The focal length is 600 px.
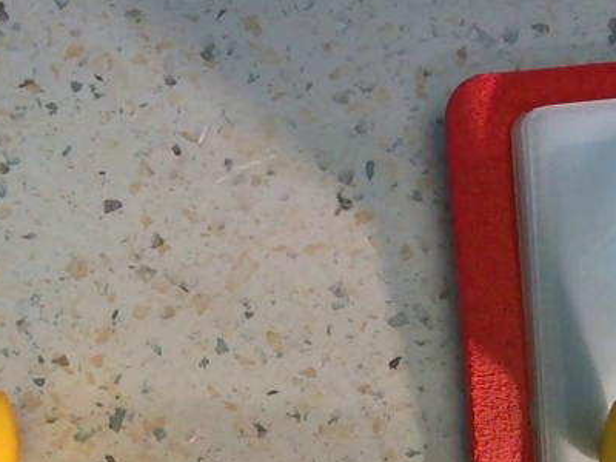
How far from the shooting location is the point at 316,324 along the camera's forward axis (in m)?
0.099

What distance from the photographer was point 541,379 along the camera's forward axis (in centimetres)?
9.8

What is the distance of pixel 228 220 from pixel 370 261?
0.078 ft

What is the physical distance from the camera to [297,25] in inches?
3.74

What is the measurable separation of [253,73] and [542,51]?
0.155ft

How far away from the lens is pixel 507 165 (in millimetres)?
93

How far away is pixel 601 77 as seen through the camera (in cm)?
9.1

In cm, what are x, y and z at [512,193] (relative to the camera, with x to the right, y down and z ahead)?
(3.2, -0.6, 9.3)

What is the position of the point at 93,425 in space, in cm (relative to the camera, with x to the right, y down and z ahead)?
(-3.5, 3.2, 9.9)

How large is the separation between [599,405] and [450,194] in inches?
1.71

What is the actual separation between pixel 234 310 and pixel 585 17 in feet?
0.244

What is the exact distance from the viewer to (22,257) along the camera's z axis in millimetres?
96

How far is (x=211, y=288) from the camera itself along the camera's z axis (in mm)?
98

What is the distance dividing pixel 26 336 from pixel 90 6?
0.178 ft

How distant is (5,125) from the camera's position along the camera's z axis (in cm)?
9.4

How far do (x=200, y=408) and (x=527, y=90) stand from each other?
7.2cm

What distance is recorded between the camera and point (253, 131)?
0.315ft

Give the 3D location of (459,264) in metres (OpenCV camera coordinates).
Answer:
(0.024, 0.005, 0.096)
